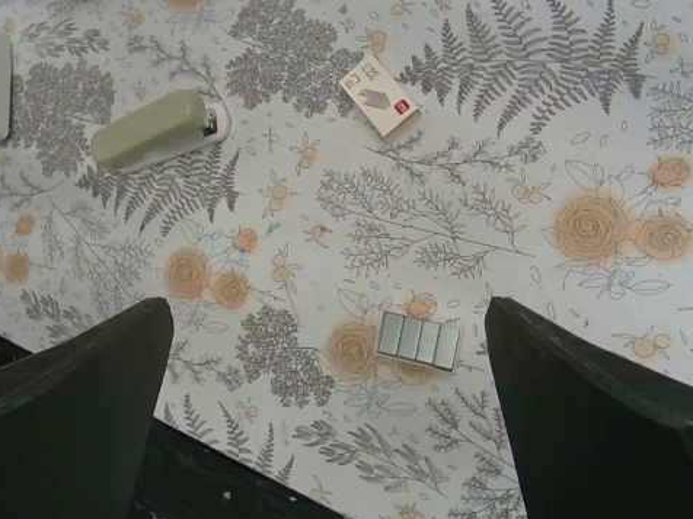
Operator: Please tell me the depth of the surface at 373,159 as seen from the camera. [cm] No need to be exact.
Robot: 40 cm
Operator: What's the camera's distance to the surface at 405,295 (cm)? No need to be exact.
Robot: 39 cm
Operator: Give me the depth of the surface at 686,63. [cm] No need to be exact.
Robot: 34 cm
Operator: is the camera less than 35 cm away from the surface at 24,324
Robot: No
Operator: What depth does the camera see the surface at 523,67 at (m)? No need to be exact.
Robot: 0.37 m
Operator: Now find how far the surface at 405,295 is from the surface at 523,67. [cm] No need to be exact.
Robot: 17 cm
